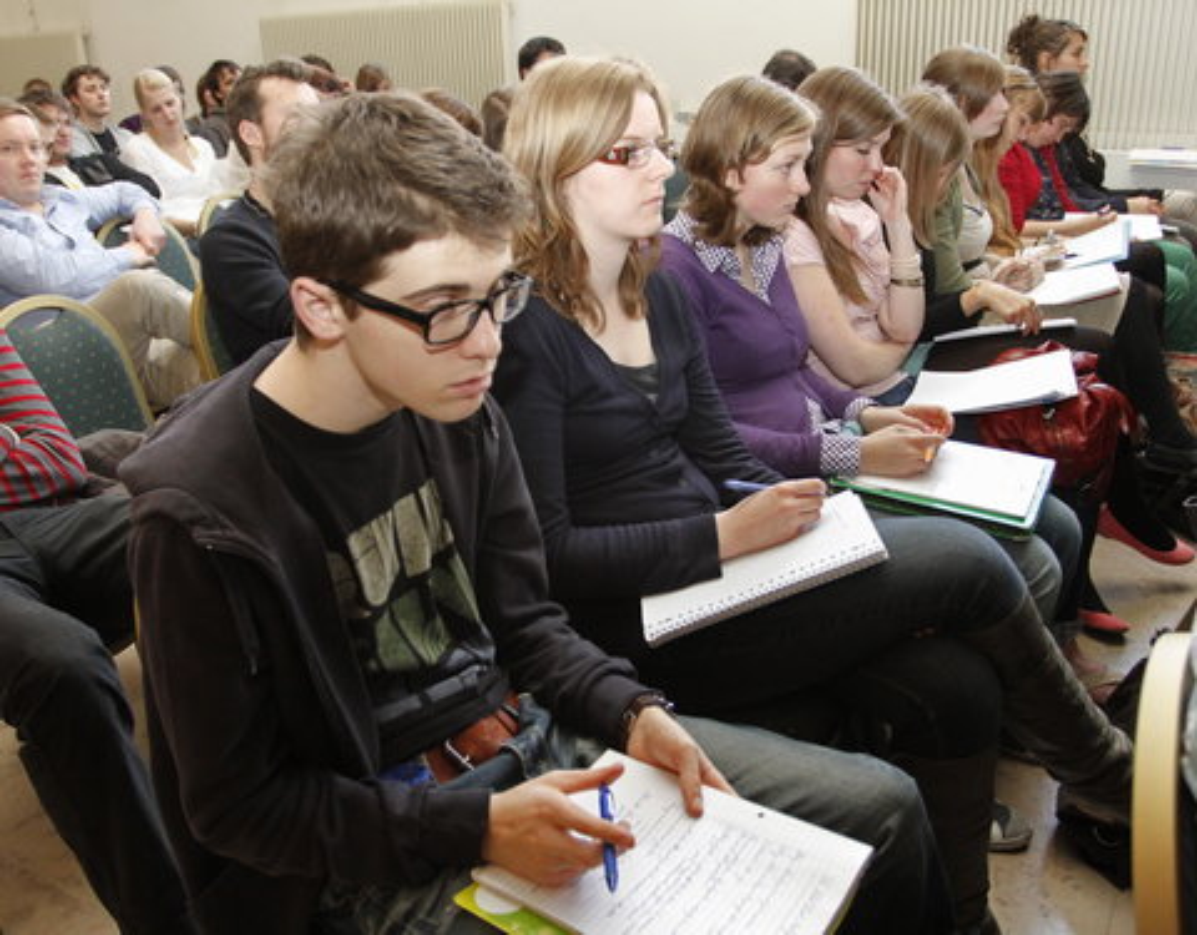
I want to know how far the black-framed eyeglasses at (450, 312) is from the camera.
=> Roughly 134.9 cm.
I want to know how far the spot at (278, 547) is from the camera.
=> Roughly 132.4 cm.
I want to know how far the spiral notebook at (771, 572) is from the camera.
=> Roughly 169.4 cm.
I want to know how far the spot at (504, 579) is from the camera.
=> Roughly 156.4 cm.
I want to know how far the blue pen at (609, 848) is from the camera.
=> Roughly 132.4 cm.
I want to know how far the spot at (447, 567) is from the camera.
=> Roughly 149.3 cm.
